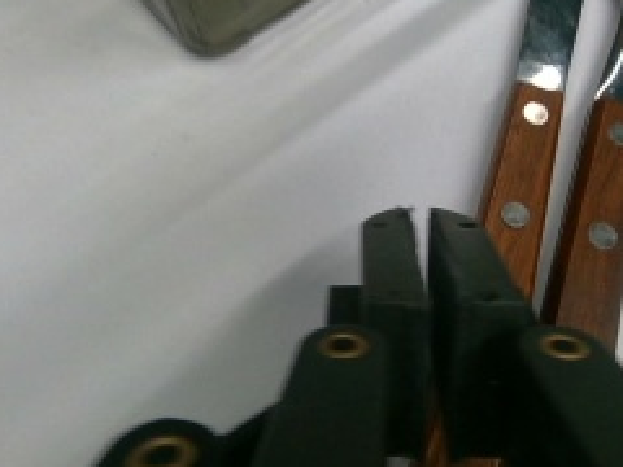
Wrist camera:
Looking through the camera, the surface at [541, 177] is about 0.120 m away.
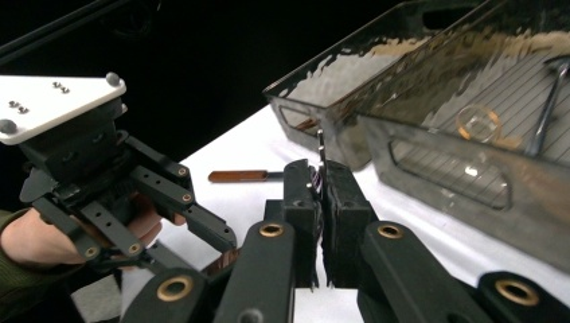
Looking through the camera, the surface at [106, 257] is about 0.163 m away.
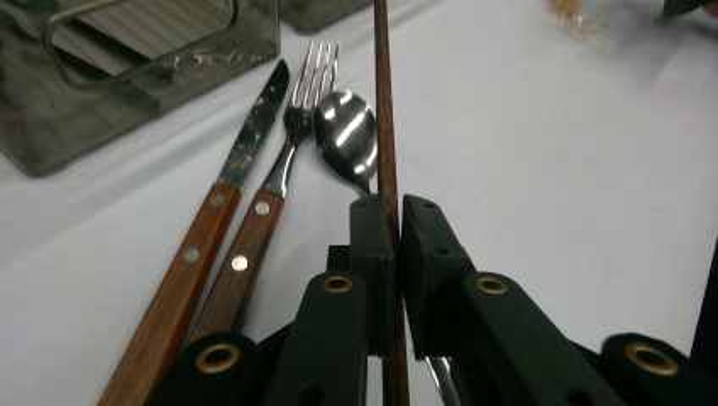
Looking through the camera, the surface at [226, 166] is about 0.176 m away.
